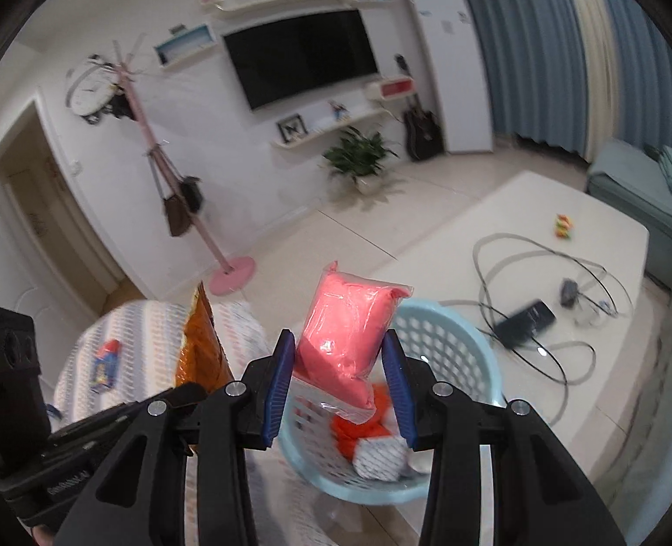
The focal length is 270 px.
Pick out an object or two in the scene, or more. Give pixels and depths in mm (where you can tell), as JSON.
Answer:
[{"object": "snack bag", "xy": [205, 352]}, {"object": "basket", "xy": [454, 344], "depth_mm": 326}, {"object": "white low table", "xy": [517, 204], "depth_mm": 814}]

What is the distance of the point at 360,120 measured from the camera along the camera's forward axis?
1.865 m

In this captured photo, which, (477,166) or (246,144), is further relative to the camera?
(477,166)

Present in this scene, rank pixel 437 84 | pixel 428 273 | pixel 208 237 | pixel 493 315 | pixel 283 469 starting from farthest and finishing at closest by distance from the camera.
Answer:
pixel 437 84
pixel 208 237
pixel 428 273
pixel 493 315
pixel 283 469

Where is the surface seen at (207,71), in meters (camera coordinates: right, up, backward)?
(-0.815, 1.274, -1.198)

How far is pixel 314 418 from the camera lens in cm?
34.3

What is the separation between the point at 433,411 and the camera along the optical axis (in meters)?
0.068

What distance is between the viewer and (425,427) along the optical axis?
0.062 meters

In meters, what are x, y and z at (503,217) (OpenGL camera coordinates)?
(0.577, 0.193, -0.791)

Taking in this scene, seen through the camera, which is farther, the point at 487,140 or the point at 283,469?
the point at 487,140

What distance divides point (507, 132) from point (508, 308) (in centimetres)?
231.2

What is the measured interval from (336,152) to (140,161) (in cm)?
135.0

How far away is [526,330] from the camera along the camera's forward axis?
0.487 meters

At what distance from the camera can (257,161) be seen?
5.473 ft

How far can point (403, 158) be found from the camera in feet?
7.298

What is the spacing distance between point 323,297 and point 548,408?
0.541 metres

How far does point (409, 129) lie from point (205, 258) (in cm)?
197.6

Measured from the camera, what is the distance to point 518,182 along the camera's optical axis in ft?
2.995
